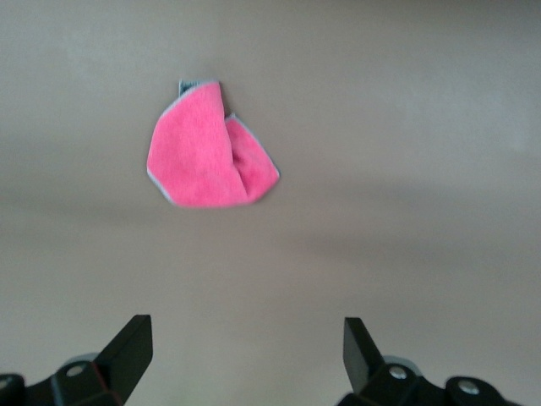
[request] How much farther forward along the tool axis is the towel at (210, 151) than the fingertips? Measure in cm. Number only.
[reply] 31.4
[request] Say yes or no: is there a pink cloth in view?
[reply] yes
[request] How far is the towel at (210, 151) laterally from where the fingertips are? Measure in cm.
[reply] left by 7.5
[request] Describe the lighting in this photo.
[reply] dim and soft
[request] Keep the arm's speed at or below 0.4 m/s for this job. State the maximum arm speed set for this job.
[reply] 0.4 m/s
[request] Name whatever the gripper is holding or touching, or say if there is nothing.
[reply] nothing
